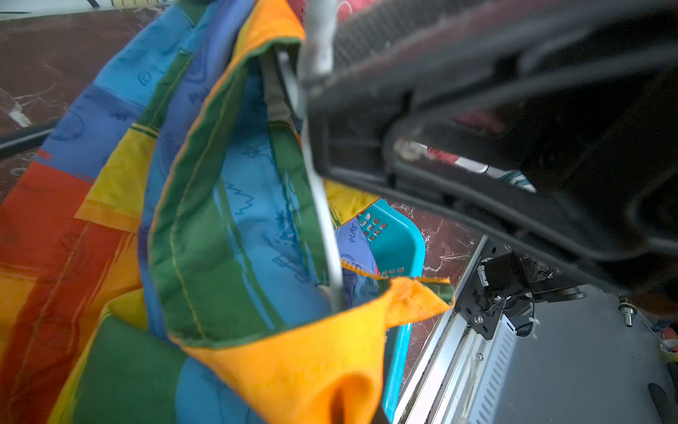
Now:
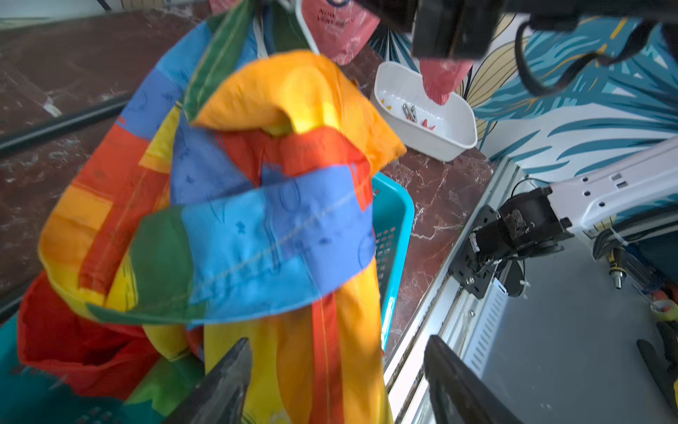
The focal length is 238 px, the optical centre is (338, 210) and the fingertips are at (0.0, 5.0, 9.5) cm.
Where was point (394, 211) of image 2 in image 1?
[402, 248]
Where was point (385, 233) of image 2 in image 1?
[391, 273]
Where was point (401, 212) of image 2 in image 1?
[411, 252]
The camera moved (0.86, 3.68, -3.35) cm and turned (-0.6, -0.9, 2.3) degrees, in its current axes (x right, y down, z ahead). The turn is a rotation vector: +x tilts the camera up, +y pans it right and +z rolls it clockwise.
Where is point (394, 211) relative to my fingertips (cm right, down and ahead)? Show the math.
In image 1: (402, 248)
Lens distortion: small, but non-square pixels can throw off triangulation
Estimated depth ≈ 32.7 cm
Right of the camera = (x - centre x) × depth / focal length = (394 - 338) × 32.7 / 238 = 7.7 cm
Down from the camera = (y - centre y) × depth / focal length = (211 - 210) × 32.7 / 238 = 0.1 cm
From the fingertips = (right, down, depth) - fingertips = (7.7, 0.1, 32.7) - (0.0, 5.0, 9.5) = (7.7, -4.9, 23.2) cm
Between the fingers? no
